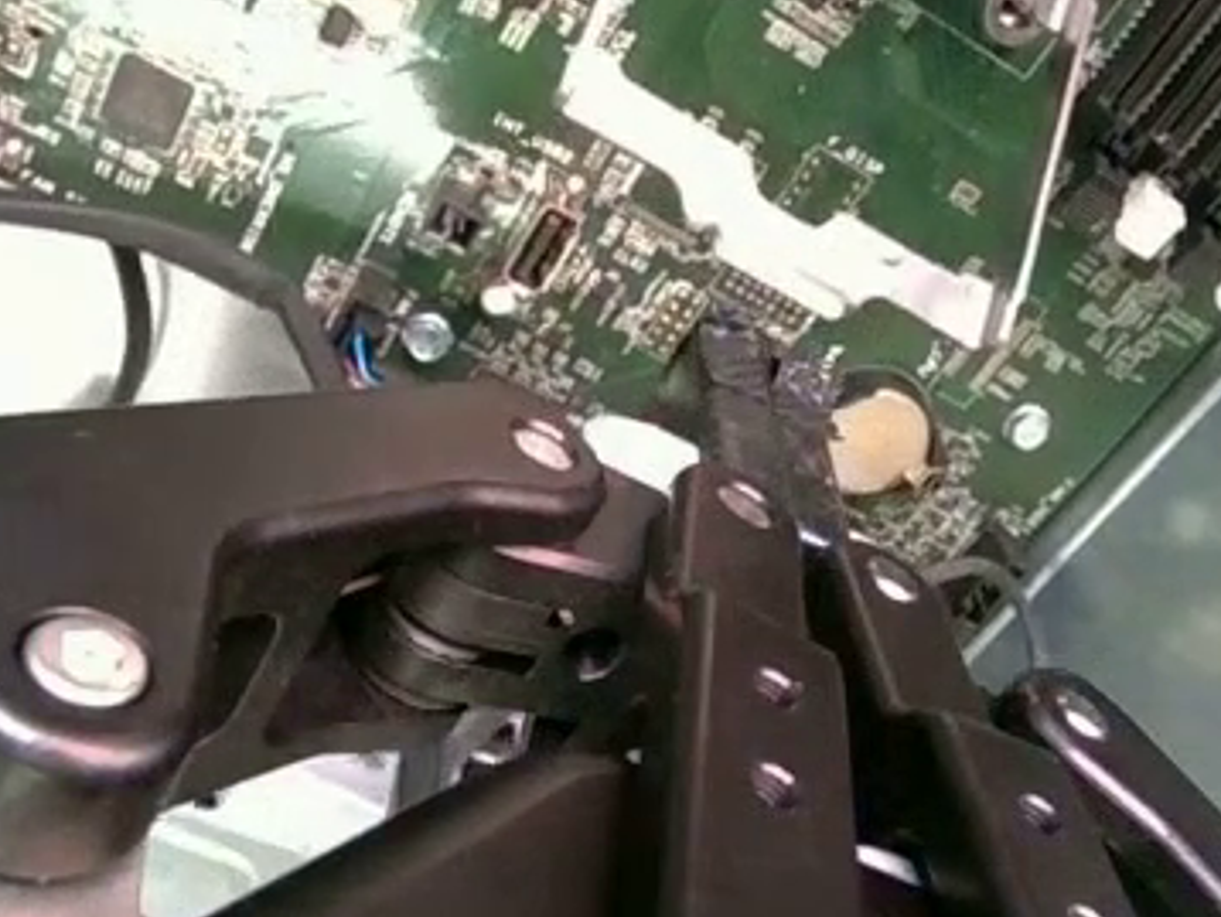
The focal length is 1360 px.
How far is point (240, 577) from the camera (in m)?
0.086
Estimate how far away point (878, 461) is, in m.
0.226
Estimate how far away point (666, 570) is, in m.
0.108
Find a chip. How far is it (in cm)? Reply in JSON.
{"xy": [148, 100], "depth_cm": 19.3}
